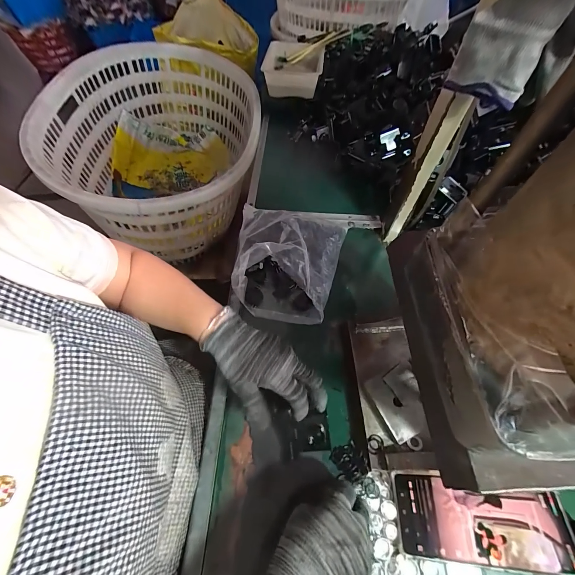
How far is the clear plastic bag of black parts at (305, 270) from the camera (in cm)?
45.8
